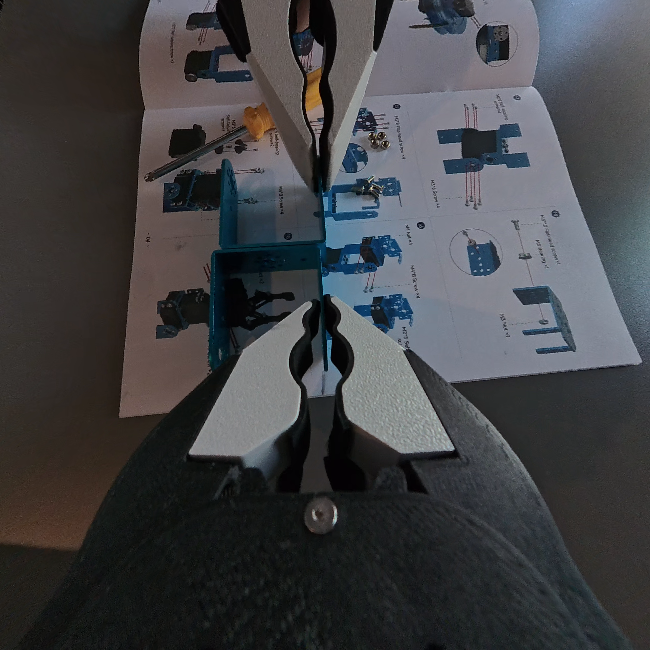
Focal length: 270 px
1. What is the Euclidean distance between the surface at (435, 472) and the yellow-handled screwdriver at (258, 121)? I need it in metres. Return JSON.
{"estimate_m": 0.214}
2. Depth estimate for the surface at (329, 103), please. I need it in metres. Return JSON.
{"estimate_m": 0.138}
3. What's the depth of the yellow-handled screwdriver at (258, 121) in this frame? I need it in metres. Return JSON.
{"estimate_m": 0.178}
4. Does the booklet at (439, 316) or the surface at (214, 469) sit farther from the camera? Return JSON.
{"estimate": "booklet at (439, 316)"}
5. How far away from the viewer does the surface at (435, 472) sit? I need it in metres. Return JSON.
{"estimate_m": 0.061}
6. Is the surface at (529, 142) more remote from the camera than the surface at (93, 446)? Return JSON.
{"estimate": true}
7. Please give distance of the booklet at (439, 316) from the surface at (467, 375). I need it in metres. Return JSON.
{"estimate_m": 0.036}
8. how far the surface at (214, 469) from the surface at (309, 168)
I need it in metres. Return JSON.
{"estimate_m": 0.148}
